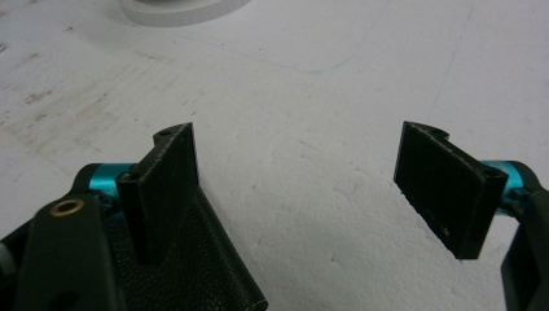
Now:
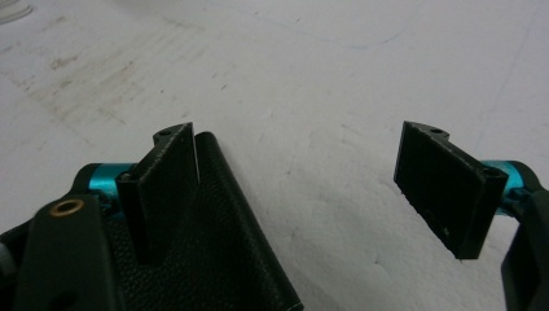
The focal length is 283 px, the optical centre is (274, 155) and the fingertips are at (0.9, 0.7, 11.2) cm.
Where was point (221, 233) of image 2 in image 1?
[192, 244]
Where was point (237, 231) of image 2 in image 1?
[206, 240]
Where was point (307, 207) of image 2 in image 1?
[271, 217]
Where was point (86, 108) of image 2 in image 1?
[61, 139]
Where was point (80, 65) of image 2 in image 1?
[55, 98]
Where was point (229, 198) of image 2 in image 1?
[199, 212]
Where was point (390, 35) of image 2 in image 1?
[341, 60]
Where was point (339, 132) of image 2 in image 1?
[298, 148]
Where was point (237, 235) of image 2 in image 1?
[206, 244]
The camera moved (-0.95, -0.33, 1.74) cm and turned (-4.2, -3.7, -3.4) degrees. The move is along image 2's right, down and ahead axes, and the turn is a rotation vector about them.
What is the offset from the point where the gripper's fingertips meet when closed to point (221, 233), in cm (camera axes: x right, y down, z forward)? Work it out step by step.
Same point in image 1: (192, 244)
Lens distortion: small
Without the rotation = (192, 244) rotated by (4.2, 3.7, 3.4) degrees = (209, 216)
Disparity in y = 216 − 233 = -17 px
Pixels from centre = 216 − 155 = 61 px
Depth = (focal length × move down − pixels from centre × move ahead) / disparity = (283 × (-0.33) − 61 × 1.74) / (-17) = (-93.39 − 106.14) / (-17) = -199.53 / (-17) = 11.7 cm
Right of the camera = (x − centre x) × depth / focal length = (221 − 274) × 11.7 / 283 = -2.2 cm
Down from the camera = (y − centre y) × depth / focal length = (233 − 155) × 11.7 / 283 = 3.2 cm
Offset = (right, down, depth) − fingertips = (-2.2, 3.2, 11.7) − (0.9, 0.7, 11.2) = (-3.1, 2.5, 0.5) cm
If I closed now, would that point be between the fingertips? no
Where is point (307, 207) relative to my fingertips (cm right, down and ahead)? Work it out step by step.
Same point in image 1: (271, 217)
Lens distortion: small
Without the rotation = (271, 217) rotated by (4.2, 3.7, 3.4) degrees = (286, 196)
Disparity in x = 286 − 307 = -21 px
Pixels from centre = 286 − 274 = 12 px
Depth = (focal length × move right − pixels from centre × move ahead) / disparity = (283 × (-0.95) − 12 × 1.74) / (-21) = (-268.85 − 20.88) / (-21) = -289.73 / (-21) = 13.8 cm
Right of the camera = (x − centre x) × depth / focal length = (307 − 274) × 13.8 / 283 = 1.6 cm
Down from the camera = (y − centre y) × depth / focal length = (207 − 155) × 13.8 / 283 = 2.5 cm
Offset = (right, down, depth) − fingertips = (1.6, 2.5, 13.8) − (0.9, 0.7, 11.2) = (0.7, 1.8, 2.6) cm
If I closed now, would that point be between the fingertips? no
